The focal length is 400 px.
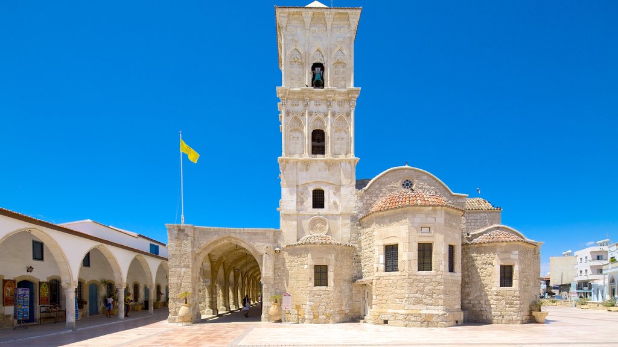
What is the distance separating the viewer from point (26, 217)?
15109 millimetres

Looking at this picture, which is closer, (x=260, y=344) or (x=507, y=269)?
(x=260, y=344)

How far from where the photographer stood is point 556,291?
76.4 meters

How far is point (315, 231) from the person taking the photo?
2388cm

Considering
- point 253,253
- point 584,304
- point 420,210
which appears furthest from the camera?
point 584,304

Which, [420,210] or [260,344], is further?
[420,210]

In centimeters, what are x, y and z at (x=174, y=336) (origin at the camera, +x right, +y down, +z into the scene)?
(-557, 677, 1672)

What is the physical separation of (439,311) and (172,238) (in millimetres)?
14267

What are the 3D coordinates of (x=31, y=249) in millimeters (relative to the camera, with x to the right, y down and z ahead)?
(-14585, 4015, 21203)

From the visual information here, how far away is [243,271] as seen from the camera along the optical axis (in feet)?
127

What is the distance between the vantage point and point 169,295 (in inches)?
858

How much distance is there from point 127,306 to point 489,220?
24.5 m

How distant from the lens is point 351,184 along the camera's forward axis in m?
24.3

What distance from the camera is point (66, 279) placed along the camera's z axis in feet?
59.1

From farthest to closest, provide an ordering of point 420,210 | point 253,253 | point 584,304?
point 584,304
point 253,253
point 420,210

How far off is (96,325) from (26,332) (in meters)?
3.61

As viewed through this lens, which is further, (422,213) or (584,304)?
(584,304)

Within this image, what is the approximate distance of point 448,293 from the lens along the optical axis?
18828mm

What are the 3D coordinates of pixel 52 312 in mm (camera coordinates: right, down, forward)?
(-14060, 7634, 22125)

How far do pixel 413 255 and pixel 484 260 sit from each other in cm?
447

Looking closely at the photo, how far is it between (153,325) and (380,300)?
11.8 metres

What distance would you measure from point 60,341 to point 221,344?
6.26 m

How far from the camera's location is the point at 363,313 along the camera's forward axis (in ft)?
71.2
